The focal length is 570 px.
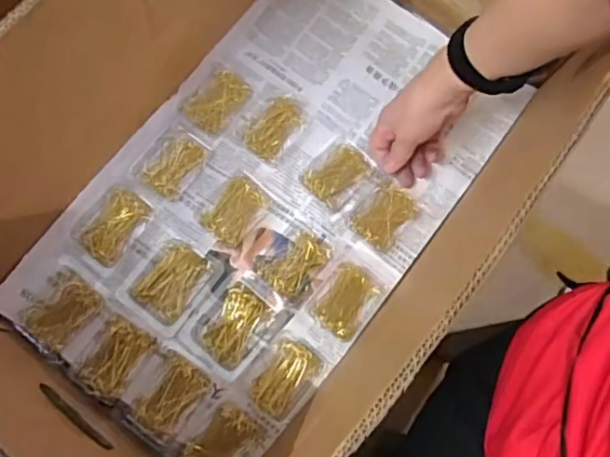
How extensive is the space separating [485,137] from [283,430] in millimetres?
395

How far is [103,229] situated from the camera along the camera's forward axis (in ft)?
1.926

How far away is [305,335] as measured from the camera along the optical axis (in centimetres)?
59.0

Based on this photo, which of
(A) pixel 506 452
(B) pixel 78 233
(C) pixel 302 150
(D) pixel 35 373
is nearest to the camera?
(A) pixel 506 452

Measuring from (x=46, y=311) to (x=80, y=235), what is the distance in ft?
0.272

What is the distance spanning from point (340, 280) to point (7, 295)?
1.096 ft

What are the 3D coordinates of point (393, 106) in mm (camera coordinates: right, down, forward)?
(91, -126, 586)

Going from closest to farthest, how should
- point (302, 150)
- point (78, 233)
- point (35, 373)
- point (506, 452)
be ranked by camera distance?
point (506, 452) → point (35, 373) → point (78, 233) → point (302, 150)

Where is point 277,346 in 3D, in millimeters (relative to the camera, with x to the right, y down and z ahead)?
(-28, 119, 574)

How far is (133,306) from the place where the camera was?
580 millimetres

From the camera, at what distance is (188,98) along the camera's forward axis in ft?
2.083

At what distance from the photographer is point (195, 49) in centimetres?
59.6

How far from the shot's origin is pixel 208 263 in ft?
1.907

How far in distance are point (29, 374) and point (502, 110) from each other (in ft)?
1.848

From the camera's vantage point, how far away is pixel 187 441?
56.1 cm

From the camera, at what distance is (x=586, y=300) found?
436 millimetres

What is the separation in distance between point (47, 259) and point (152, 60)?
0.756ft

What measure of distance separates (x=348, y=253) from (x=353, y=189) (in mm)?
75

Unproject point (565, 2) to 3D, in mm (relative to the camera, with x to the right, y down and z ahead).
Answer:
(170, -147, 371)

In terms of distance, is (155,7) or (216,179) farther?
(216,179)

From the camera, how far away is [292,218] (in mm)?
625

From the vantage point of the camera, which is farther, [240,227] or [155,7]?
[240,227]

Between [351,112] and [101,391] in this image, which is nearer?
[101,391]
